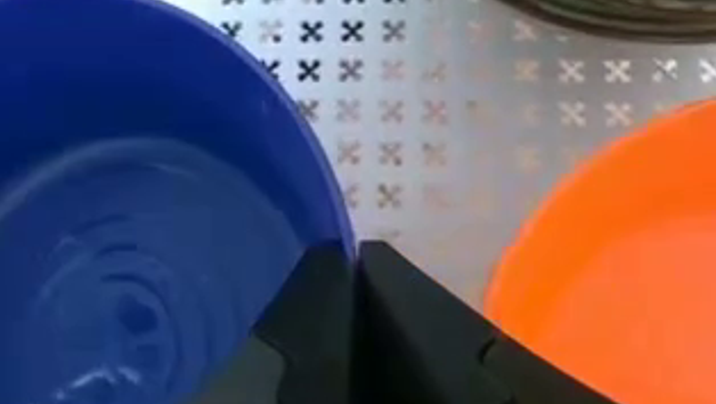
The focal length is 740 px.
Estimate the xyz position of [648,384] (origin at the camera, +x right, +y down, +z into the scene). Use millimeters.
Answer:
(60, 38, 163)

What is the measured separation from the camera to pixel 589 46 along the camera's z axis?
193mm

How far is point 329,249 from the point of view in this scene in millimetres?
102

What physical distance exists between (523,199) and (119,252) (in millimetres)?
99

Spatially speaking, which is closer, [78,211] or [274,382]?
[274,382]

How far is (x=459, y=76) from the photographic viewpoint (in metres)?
0.195

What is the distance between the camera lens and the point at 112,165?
14.8 cm

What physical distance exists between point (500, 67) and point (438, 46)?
0.017m

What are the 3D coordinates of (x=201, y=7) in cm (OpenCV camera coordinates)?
(-4.5, -5.6, 20.7)

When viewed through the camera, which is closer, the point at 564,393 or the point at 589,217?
the point at 564,393

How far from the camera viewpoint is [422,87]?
0.641ft

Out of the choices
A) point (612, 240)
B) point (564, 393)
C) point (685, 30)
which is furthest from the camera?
point (612, 240)

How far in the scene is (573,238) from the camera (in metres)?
0.145

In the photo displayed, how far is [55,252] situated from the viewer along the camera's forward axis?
0.147m

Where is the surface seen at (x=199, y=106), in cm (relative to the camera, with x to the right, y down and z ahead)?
(-3.0, -1.8, 13.6)

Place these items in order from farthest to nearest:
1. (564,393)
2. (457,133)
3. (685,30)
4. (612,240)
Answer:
1. (457,133)
2. (612,240)
3. (685,30)
4. (564,393)

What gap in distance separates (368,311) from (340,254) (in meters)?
0.016

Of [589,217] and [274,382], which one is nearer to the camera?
[274,382]

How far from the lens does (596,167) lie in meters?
0.128

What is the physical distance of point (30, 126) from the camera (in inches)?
5.56

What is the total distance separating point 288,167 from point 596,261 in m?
0.073
